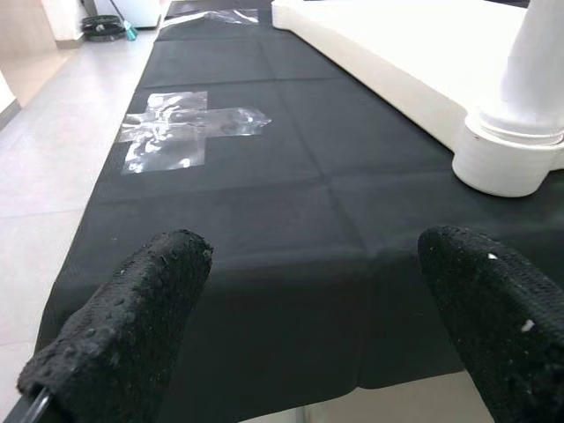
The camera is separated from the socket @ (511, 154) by 20.9 cm.
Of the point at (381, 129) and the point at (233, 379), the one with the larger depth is the point at (381, 129).
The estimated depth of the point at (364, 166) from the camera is 25.9 cm.
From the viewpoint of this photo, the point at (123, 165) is 26.6 cm away.
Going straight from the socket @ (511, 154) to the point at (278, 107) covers 20.2 cm.
